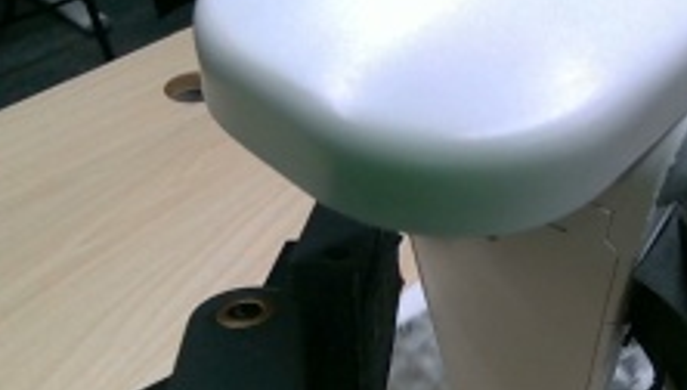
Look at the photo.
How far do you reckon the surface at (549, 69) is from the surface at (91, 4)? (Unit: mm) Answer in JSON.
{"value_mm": 1733}
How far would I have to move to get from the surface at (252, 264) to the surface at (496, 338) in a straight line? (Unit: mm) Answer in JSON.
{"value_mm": 298}
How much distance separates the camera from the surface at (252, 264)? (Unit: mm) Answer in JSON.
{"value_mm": 437}
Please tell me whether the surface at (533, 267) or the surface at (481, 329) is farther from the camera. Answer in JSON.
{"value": "surface at (481, 329)"}
